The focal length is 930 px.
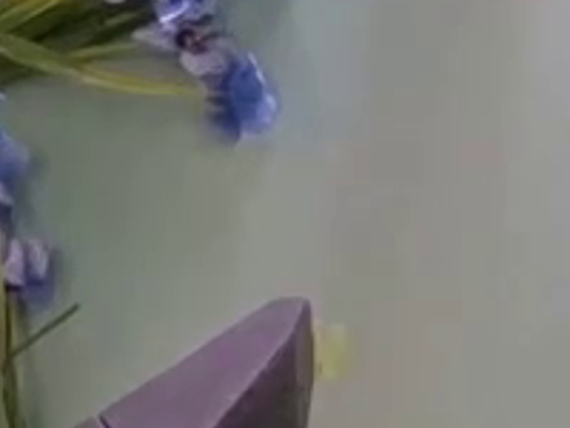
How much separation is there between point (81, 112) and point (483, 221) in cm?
17.0

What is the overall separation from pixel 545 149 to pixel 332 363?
10.1cm

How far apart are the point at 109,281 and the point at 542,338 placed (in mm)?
155

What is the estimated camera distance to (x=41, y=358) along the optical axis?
13.38 inches

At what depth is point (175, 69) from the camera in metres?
0.374

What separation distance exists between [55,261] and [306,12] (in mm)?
132

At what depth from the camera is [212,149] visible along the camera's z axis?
1.161ft

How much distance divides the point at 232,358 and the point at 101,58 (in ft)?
1.036

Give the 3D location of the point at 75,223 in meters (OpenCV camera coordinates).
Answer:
(-0.075, 0.003, 0.360)

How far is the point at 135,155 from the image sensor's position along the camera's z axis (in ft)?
1.196

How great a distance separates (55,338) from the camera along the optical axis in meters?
0.341

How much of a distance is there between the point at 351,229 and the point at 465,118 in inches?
2.23

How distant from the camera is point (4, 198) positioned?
0.363m

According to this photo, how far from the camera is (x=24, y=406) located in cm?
33.3

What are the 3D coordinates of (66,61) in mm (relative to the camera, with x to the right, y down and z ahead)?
(-81, -58, 369)

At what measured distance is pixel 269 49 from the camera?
0.365 meters

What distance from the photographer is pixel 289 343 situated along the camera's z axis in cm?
9.3

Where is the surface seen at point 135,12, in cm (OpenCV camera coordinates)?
(-5.7, -7.9, 37.5)
